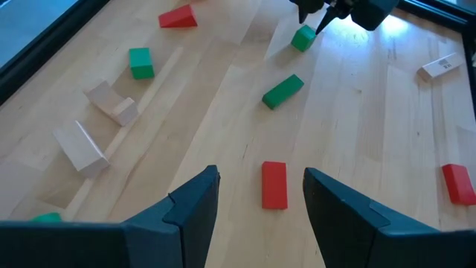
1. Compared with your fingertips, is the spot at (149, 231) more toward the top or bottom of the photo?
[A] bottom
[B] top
[A]
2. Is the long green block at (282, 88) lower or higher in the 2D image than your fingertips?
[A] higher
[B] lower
[A]
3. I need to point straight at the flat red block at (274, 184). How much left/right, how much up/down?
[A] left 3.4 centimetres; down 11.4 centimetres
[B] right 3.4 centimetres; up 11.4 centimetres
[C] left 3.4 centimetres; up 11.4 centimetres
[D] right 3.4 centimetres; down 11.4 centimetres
[D]
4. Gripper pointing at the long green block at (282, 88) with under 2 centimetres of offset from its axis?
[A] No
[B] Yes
[A]
